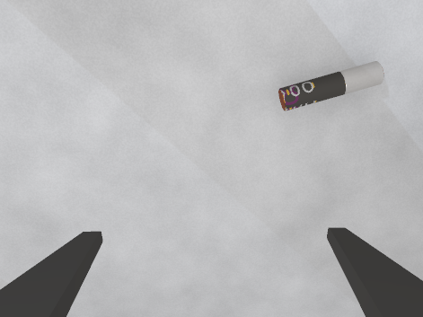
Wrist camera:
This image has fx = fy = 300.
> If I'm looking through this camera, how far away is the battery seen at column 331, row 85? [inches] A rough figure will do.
5
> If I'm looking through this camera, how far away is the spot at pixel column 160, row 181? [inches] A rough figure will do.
6
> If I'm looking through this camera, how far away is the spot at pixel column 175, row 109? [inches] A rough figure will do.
6
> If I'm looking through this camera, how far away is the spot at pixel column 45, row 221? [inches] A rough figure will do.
6
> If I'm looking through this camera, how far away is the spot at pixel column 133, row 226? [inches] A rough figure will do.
7
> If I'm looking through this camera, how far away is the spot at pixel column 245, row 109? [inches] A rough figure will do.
6
